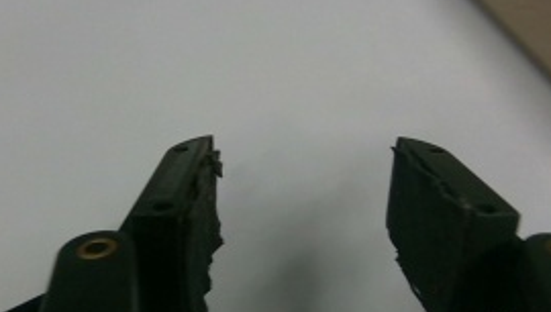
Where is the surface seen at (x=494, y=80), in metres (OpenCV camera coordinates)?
(0.082, -0.028, 0.169)

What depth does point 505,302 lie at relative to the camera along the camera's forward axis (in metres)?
0.07

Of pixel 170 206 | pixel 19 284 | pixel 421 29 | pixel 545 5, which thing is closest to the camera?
pixel 170 206

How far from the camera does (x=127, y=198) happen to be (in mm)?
145

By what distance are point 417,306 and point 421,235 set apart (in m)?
0.05

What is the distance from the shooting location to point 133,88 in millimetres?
171

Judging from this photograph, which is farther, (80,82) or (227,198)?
(80,82)

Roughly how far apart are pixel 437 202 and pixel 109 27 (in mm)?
163

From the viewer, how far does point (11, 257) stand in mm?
135

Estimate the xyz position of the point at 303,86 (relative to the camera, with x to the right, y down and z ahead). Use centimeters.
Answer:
(1.0, -2.6, 16.9)

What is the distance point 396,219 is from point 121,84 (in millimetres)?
122

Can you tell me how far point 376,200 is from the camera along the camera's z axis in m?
0.14

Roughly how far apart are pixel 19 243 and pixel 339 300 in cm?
10.1

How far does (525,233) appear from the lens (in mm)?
135

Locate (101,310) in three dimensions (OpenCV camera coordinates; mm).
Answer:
(-22, 20, 55)

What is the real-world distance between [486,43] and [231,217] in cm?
12.3

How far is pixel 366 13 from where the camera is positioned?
19.1 centimetres

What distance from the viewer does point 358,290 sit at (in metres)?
0.13

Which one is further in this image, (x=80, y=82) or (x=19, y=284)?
(x=80, y=82)

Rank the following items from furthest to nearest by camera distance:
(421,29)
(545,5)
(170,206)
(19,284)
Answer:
(421,29) > (545,5) > (19,284) > (170,206)

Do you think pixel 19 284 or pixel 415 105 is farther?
pixel 415 105

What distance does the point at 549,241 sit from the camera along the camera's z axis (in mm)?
70
